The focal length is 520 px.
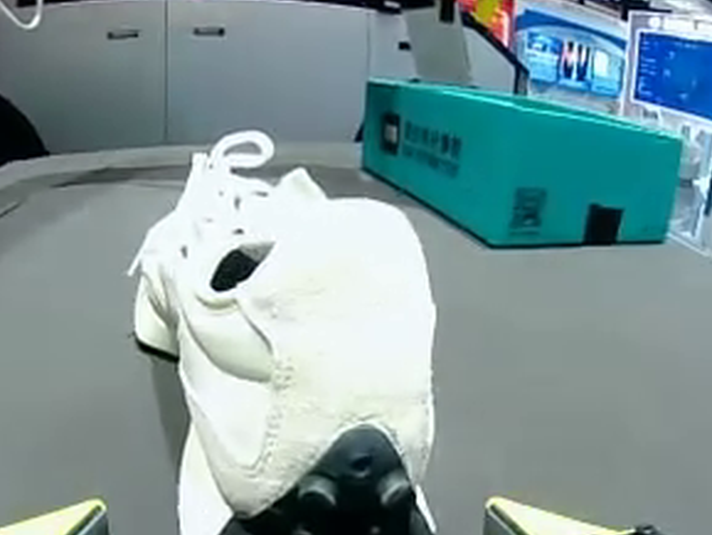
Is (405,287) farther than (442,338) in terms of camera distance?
No

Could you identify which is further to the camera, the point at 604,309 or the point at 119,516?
the point at 604,309

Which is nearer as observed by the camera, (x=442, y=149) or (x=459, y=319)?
(x=459, y=319)

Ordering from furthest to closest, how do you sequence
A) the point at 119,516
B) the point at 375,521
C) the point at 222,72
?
1. the point at 222,72
2. the point at 119,516
3. the point at 375,521

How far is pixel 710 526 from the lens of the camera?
18.1cm

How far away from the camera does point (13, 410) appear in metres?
0.22

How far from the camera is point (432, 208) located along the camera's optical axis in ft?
2.03

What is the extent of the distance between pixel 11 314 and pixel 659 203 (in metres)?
0.69

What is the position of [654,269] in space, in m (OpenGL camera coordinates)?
(0.323, 0.005, -0.500)

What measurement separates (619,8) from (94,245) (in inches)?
305.11

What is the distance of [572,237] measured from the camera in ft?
1.76

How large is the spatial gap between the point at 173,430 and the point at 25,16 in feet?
8.62

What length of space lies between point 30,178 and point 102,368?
1.982ft

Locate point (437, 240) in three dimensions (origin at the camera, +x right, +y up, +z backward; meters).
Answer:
(0.080, 0.027, -0.512)

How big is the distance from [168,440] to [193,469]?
50 mm

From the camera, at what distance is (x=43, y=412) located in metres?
0.22

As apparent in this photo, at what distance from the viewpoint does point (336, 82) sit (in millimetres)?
2676

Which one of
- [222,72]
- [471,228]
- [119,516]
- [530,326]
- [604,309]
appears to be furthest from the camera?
[222,72]

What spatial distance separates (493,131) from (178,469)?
41.4 centimetres

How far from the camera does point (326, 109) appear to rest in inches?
106.98

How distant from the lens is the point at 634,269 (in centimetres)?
49.5

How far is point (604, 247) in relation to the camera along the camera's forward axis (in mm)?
547

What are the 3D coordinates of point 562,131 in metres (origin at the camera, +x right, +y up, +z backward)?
(0.205, 0.136, -0.476)
